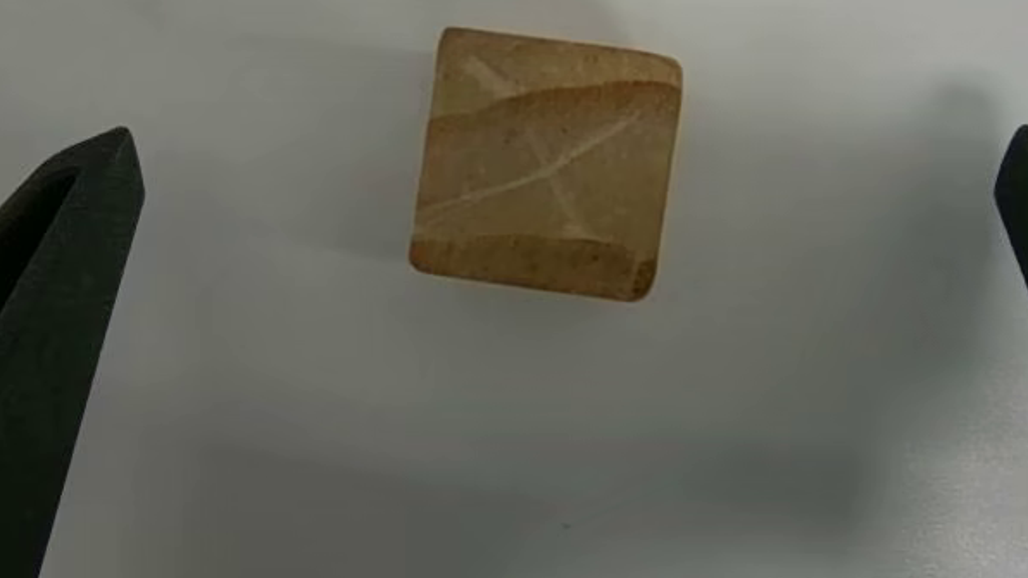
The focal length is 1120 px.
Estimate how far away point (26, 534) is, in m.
0.088
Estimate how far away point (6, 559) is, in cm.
8.4
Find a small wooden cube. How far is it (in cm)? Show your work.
Pixel: (547, 161)
Edges: (530, 288), (565, 40)
Span in the image = sqrt((565 - 530)^2 + (288 - 40)^2) = 250 px
Real span ≈ 2.5 cm
Distance = focal length * real span / span in the image = 1120 * 2.5 / 250 = 11.2 cm
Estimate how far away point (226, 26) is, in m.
0.147
